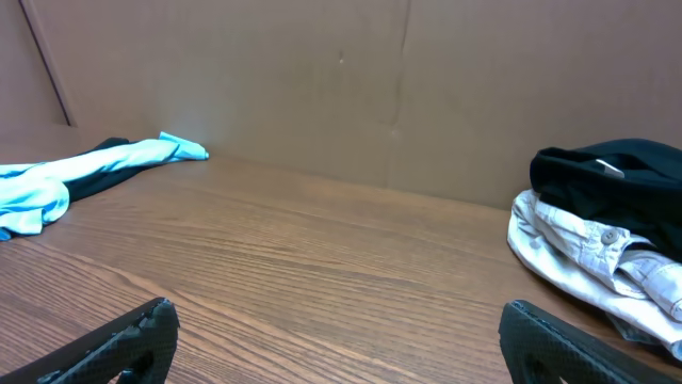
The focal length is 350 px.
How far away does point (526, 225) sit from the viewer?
0.473 m

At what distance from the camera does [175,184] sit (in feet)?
2.014

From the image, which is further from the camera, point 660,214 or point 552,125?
point 552,125

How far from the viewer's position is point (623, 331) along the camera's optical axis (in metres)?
0.339

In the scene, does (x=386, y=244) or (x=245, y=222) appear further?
(x=245, y=222)

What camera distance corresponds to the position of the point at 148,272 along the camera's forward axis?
1.290 ft

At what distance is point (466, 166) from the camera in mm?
581

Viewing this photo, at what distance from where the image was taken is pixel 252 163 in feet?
2.372

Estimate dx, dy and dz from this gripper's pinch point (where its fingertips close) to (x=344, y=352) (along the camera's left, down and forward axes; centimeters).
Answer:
(-0.6, 11.1, 21.4)

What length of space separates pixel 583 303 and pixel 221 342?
1.267ft

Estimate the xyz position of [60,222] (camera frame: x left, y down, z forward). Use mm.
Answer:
(387, 44, 476)

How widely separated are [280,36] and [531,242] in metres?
0.501

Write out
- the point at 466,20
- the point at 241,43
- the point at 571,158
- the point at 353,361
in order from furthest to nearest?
the point at 241,43, the point at 466,20, the point at 571,158, the point at 353,361

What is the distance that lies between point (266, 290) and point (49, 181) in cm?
41.2

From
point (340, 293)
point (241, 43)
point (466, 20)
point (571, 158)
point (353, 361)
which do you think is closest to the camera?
point (353, 361)

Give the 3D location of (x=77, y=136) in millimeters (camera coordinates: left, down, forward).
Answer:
(632, -132, 830)

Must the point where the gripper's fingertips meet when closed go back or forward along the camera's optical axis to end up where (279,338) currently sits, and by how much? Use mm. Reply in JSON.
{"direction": "forward", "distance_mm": 224}

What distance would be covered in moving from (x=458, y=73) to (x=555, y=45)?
5.03 inches

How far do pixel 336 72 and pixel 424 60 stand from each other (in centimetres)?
14.7

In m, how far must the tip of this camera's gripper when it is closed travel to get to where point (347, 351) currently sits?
0.243

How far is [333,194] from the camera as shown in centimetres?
60.8

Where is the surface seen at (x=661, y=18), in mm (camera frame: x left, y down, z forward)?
(-396, -210, 421)

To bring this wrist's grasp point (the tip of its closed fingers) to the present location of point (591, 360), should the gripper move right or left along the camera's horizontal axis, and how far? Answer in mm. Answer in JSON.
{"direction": "right", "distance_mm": 46}

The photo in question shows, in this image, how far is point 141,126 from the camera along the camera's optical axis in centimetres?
80.3

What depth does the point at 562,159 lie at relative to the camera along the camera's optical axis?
1.366ft

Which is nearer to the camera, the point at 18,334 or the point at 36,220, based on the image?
the point at 18,334

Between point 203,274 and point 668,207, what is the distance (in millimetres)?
464
